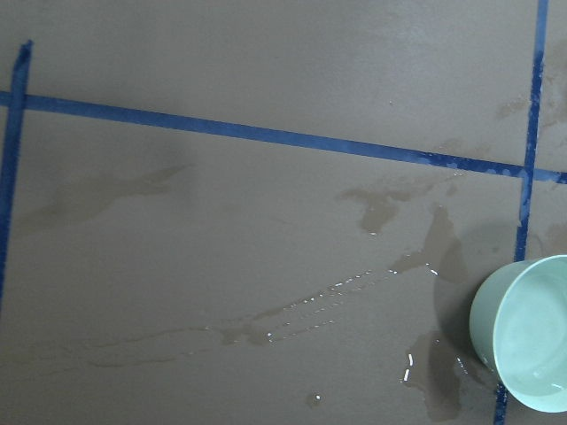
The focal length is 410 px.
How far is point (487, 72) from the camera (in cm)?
34.3
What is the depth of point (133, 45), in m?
0.291
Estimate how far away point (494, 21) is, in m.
0.343
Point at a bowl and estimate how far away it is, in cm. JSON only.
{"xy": [518, 310], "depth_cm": 34.0}
